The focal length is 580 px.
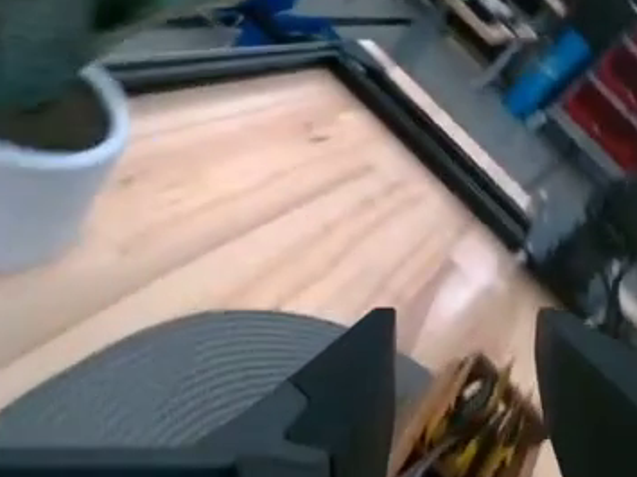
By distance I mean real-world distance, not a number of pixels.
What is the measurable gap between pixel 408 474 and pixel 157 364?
0.446 feet

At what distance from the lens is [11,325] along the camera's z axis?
0.286 metres

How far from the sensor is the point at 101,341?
0.995ft

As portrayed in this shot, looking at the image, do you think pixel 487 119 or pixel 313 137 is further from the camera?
pixel 487 119

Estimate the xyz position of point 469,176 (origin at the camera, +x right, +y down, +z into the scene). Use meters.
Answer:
(0.179, -0.074, 0.672)

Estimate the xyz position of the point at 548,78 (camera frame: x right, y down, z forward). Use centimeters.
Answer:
(169.7, -119.5, 408.4)

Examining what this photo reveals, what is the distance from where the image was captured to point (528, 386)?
480 mm

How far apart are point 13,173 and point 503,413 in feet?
0.864

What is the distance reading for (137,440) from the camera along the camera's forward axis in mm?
276

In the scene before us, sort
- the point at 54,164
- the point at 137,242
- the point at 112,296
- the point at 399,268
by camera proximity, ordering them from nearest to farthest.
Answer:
the point at 54,164 → the point at 112,296 → the point at 137,242 → the point at 399,268

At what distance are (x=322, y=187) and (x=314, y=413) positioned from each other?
44.1 centimetres

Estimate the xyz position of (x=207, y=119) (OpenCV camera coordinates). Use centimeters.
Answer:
(-8.5, -9.4, 47.6)

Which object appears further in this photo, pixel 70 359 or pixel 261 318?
pixel 261 318

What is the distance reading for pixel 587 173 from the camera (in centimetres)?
416.3

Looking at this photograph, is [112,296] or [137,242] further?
[137,242]

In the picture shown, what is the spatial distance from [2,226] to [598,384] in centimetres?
27.0

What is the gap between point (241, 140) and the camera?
484 mm

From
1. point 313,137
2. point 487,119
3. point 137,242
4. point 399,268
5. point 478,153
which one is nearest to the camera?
point 137,242

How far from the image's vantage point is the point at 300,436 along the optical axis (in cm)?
6.2

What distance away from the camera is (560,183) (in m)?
3.794

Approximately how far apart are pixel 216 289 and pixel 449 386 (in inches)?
5.93

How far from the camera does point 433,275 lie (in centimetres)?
50.9

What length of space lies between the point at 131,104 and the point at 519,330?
379mm
